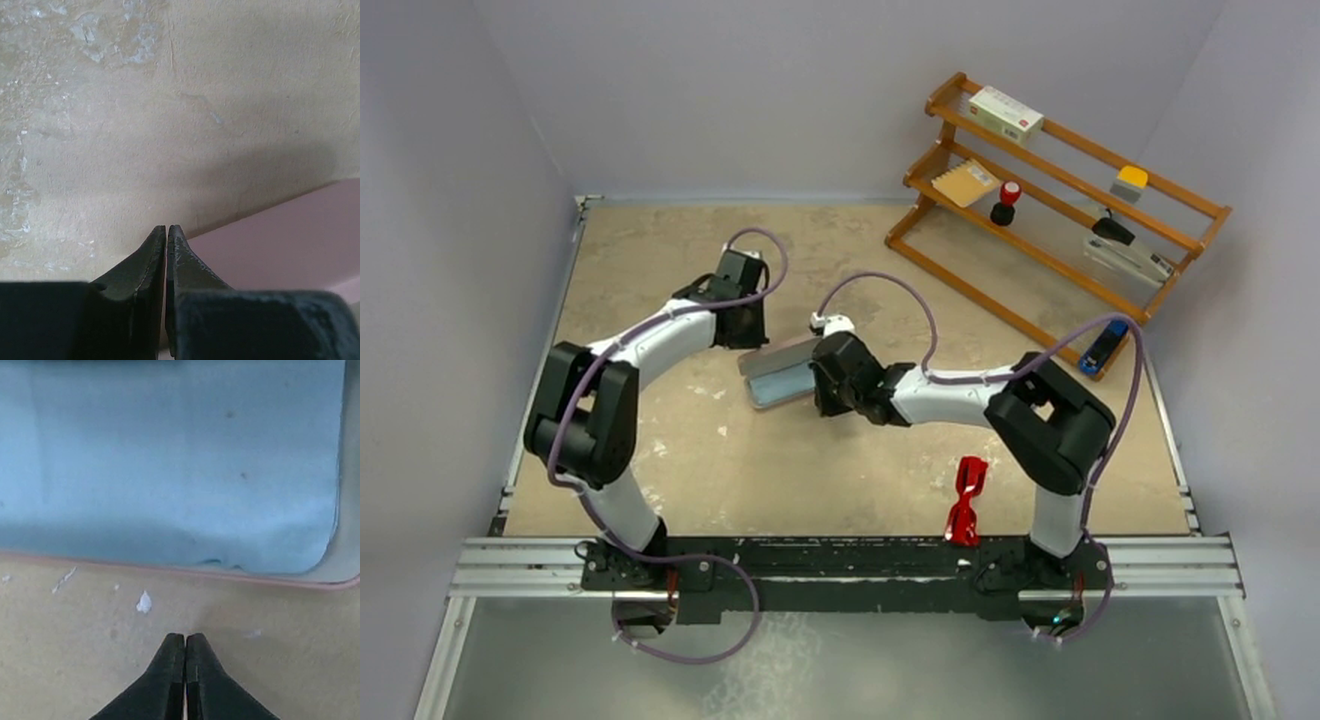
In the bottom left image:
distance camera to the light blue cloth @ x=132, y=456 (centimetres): 15.5
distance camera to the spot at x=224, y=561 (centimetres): 15.2
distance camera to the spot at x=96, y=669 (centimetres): 16.9
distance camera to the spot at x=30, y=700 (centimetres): 17.8
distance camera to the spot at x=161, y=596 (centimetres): 16.0
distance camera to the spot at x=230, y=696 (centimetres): 9.2
